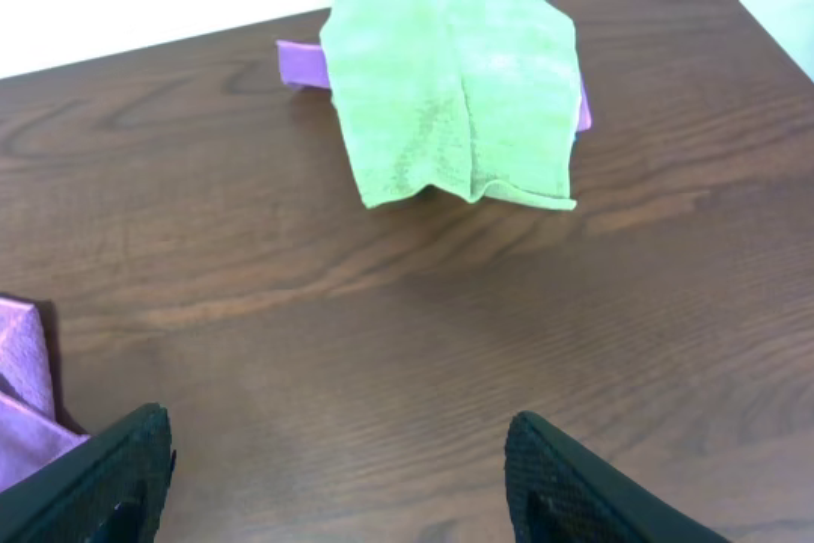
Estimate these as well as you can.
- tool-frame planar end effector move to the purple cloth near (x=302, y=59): left by 3.5 centimetres, then up by 6.0 centimetres
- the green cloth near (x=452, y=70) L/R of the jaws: right
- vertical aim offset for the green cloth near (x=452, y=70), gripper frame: up by 5.2 centimetres
